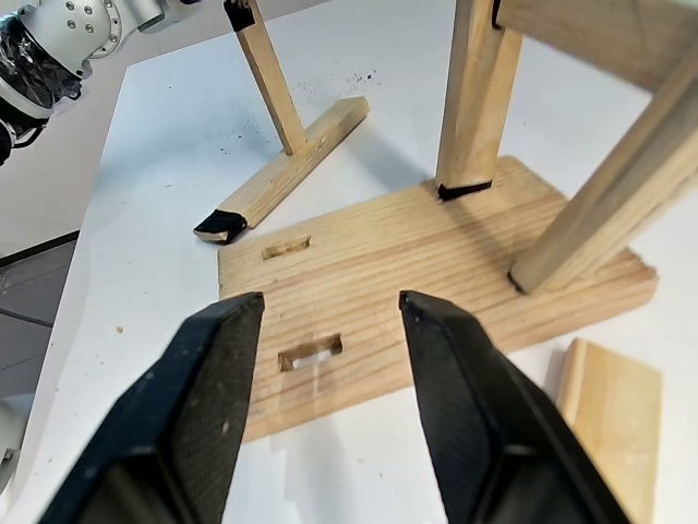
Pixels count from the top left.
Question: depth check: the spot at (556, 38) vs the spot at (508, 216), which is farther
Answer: The spot at (508, 216).

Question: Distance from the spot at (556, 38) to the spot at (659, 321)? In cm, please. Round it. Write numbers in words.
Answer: Fifteen centimetres.

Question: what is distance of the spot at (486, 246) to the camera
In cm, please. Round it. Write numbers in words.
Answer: Twenty centimetres.

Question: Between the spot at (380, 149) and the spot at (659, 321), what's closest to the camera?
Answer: The spot at (659, 321).

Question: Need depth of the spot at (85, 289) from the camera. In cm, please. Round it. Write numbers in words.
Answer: Twenty-eight centimetres.

